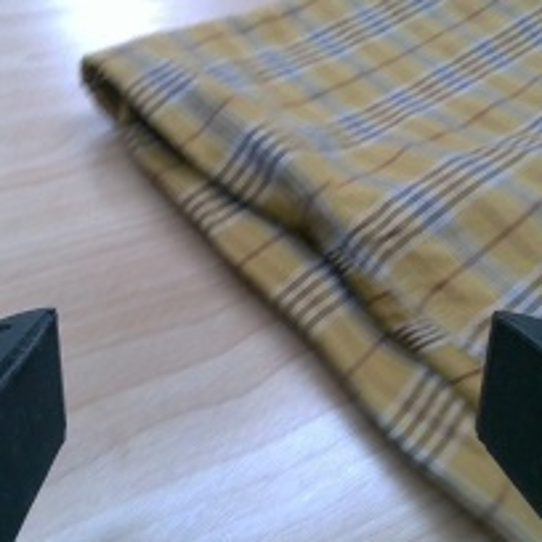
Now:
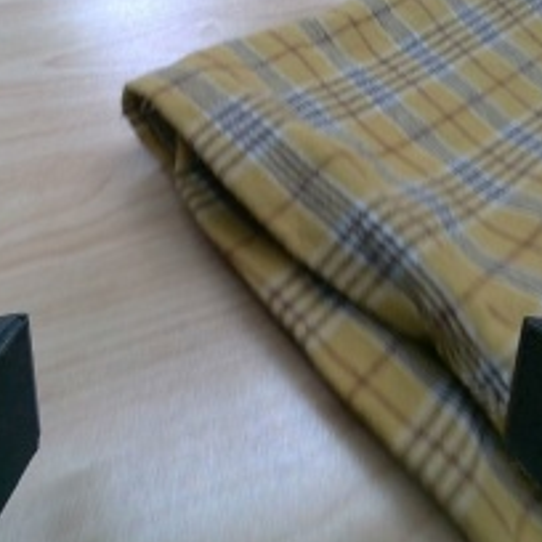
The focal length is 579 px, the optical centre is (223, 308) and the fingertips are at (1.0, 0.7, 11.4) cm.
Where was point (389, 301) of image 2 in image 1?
[271, 197]
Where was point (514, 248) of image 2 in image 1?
[375, 167]
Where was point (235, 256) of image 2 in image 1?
[161, 177]
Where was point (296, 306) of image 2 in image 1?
[205, 206]
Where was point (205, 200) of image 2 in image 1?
[142, 141]
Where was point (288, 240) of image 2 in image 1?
[196, 158]
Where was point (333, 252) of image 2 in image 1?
[230, 164]
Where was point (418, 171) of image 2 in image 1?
[308, 120]
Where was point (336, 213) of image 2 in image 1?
[229, 137]
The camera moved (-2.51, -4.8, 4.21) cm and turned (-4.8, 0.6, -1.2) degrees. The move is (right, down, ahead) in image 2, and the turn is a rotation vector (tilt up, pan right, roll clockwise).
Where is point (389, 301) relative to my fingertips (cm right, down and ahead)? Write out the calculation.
In image 1: (271, 197)
Lens distortion: small
Without the rotation = (271, 197) rotated by (4.8, -0.6, 1.2) degrees = (269, 147)
Disparity in y = 147 − 301 = -154 px
Pixels from centre = 147 − 308 = -161 px
Depth = (focal length × move down − pixels from centre × move ahead) ÷ disparity = (579 × (-4.8) − (-161) × 4.21) ÷ (-154) = (-2779.2 − (-677.81)) ÷ (-154) = -2101.39 ÷ (-154) = 13.6 cm
Right of the camera = (x − centre x) × depth ÷ focal length = (389 − 223) × 13.6 ÷ 579 = 3.9 cm
Down from the camera = (y − centre y) × depth ÷ focal length = (301 − 308) × 13.6 ÷ 579 = -0.2 cm
Offset = (right, down, depth) − fingertips = (3.9, -0.2, 13.6) − (1.0, 0.7, 11.4) = (2.9, -0.9, 2.2) cm
Between the fingers? no
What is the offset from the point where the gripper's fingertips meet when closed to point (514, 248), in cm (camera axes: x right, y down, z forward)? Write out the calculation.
In image 1: (375, 167)
Lens distortion: small
Without the rotation = (375, 167) rotated by (4.8, -0.6, 1.2) degrees = (376, 118)
Disparity in x = 376 − 514 = -138 px
Pixels from centre = 376 − 223 = 153 px
Depth = (focal length × move right − pixels from centre × move ahead) ÷ disparity = (579 × (-2.51) − 153 × 4.21) ÷ (-138) = (-1453.29 − 644.13) ÷ (-138) = -2097.42 ÷ (-138) = 15.2 cm
Right of the camera = (x − centre x) × depth ÷ focal length = (514 − 223) × 15.2 ÷ 579 = 7.6 cm
Down from the camera = (y − centre y) × depth ÷ focal length = (248 − 308) × 15.2 ÷ 579 = -1.6 cm
Offset = (right, down, depth) − fingertips = (7.6, -1.6, 15.2) − (1.0, 0.7, 11.4) = (6.6, -2.3, 3.8) cm
Between the fingers? no
